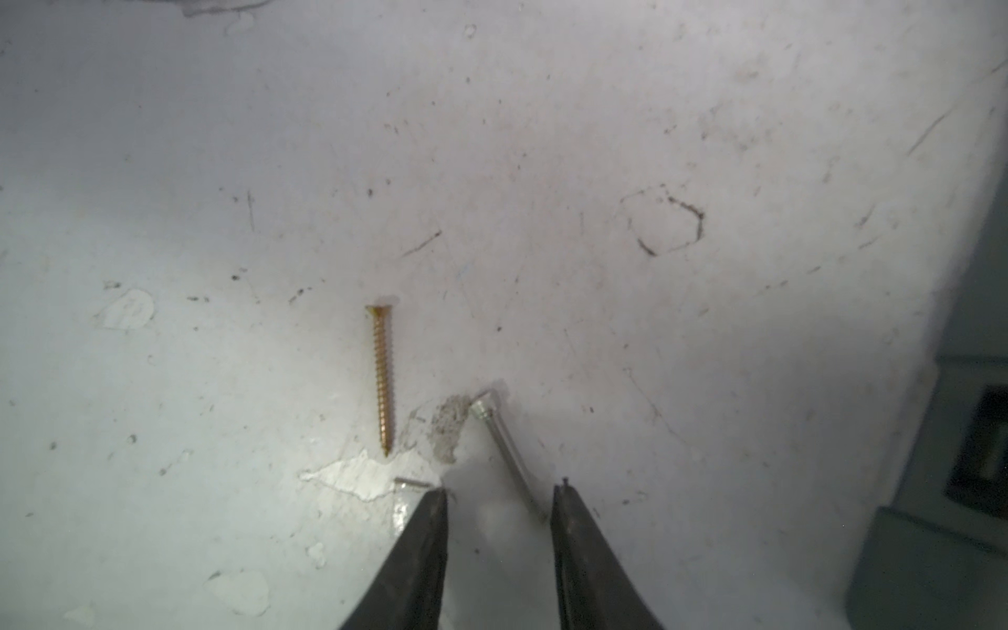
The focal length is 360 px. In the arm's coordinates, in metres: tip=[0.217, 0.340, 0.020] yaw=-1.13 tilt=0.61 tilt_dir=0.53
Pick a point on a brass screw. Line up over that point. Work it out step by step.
Brass screw: at (384, 376)
Spot straight below the gripper: (494, 500)
Error right in the image ≈ -0.030 m
Error up in the image ≈ 0.032 m
Image right, in the arm's axes = (cos(yaw), sin(yaw)) = (cos(-1.13), sin(-1.13)) = (0.427, -0.904)
Image up, in the arm's axes = (-sin(yaw), cos(yaw)) = (0.904, 0.427)
Move = error right · image right + error up · image up = -0.030 · (0.427, -0.904) + 0.032 · (0.904, 0.427) = (0.016, 0.041) m
New position = tip + move = (0.217, 0.340) + (0.016, 0.041) = (0.233, 0.381) m
Length of the move = √(0.016² + 0.041²) = 0.044 m
Lined up already (within 0.02 m)? 0.044 ≥ 0.02, so no
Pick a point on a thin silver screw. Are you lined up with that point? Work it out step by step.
Thin silver screw: at (507, 453)
Spot straight below the gripper: (494, 500)
Error right in the image ≈ 0.004 m
Error up in the image ≈ 0.013 m
Image right, in the arm's axes = (cos(yaw), sin(yaw)) = (cos(-1.13), sin(-1.13)) = (0.427, -0.904)
Image up, in the arm's axes = (-sin(yaw), cos(yaw)) = (0.904, 0.427)
Move = error right · image right + error up · image up = 0.004 · (0.427, -0.904) + 0.013 · (0.904, 0.427) = (0.013, 0.002) m
New position = tip + move = (0.217, 0.340) + (0.013, 0.002) = (0.230, 0.342) m
Length of the move = √(0.013² + 0.002²) = 0.013 m
Lined up (within 0.02 m)? 0.013 < 0.02, so yes
